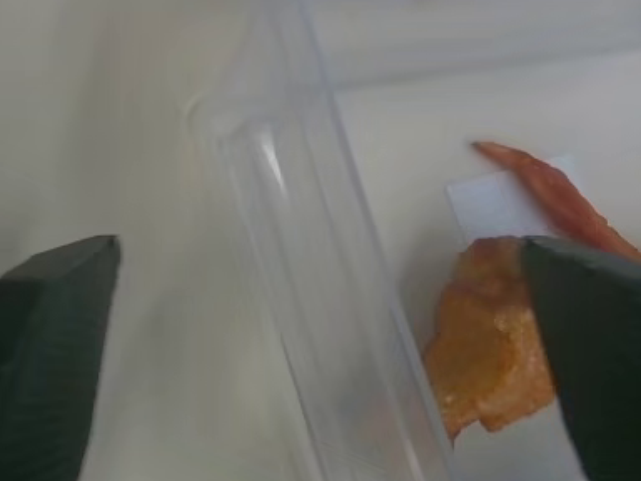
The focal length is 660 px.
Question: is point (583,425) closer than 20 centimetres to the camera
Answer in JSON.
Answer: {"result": true}

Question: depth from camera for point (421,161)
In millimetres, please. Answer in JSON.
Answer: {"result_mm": 174}

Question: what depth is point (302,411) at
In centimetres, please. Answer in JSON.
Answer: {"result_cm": 14}

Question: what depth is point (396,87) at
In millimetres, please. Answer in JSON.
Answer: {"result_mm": 176}

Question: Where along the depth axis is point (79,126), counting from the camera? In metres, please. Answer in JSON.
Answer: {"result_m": 0.13}

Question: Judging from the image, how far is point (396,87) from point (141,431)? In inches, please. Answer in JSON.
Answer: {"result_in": 4}

